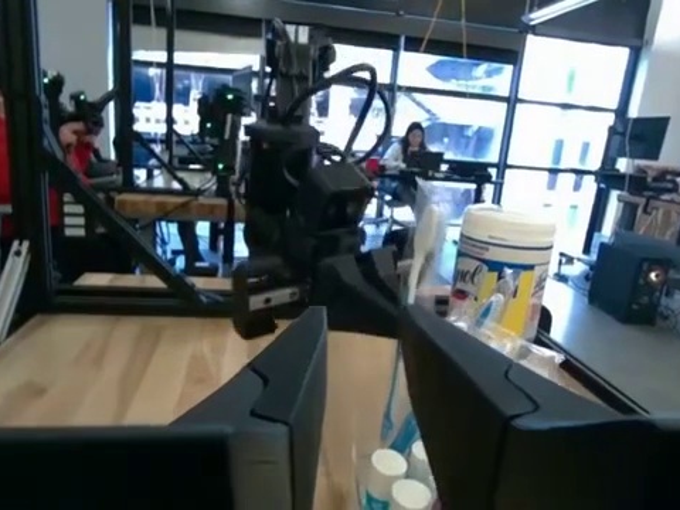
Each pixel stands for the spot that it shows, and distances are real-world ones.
> What's the spatial distance between the spot at pixel [471, 485] and the spot at pixel [662, 40]?
18.7 feet
> What's the depth to the spot at pixel [558, 298]?
11.3 feet
> Straight-line distance, the spot at pixel [558, 298] to the spot at pixel [527, 94]?
7.3 feet
> Depth ordering question: the spot at pixel [527, 94] in front of the spot at pixel [377, 410] relative to the camera? (yes/no)
no
> Distance of the spot at pixel [662, 40] from camera < 9 feet? (yes/no)
no
> Which lies at the greater depth: the spot at pixel [471, 485] or the spot at pixel [527, 187]?
the spot at pixel [527, 187]
> Would you say the spot at pixel [570, 378] sits under 1.3 feet away from the camera? (yes/no)
no
> How far from the spot at pixel [527, 187] is the spot at pixel [570, 378]?
14.9 feet
